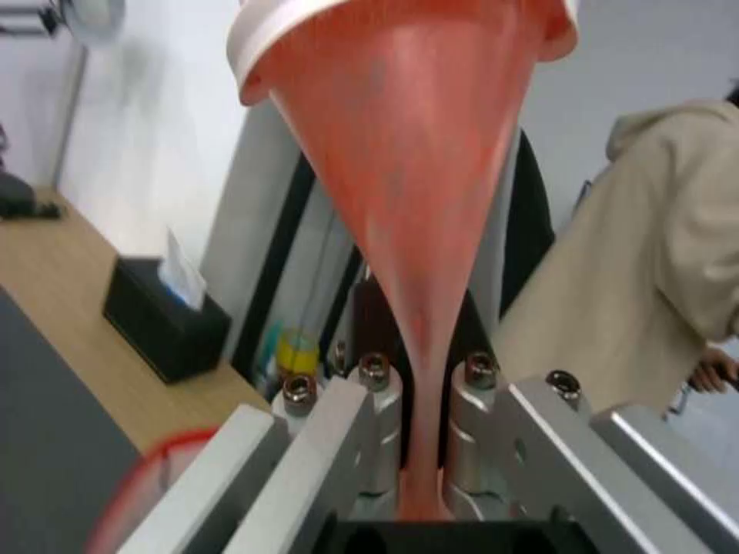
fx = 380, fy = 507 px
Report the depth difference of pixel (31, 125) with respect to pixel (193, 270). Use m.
About 0.317 m
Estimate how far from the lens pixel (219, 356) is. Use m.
About 0.777 m
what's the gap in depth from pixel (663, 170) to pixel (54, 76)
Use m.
About 0.212 m
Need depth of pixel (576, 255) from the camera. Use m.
About 0.842 m
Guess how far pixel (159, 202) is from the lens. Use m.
About 0.898 m
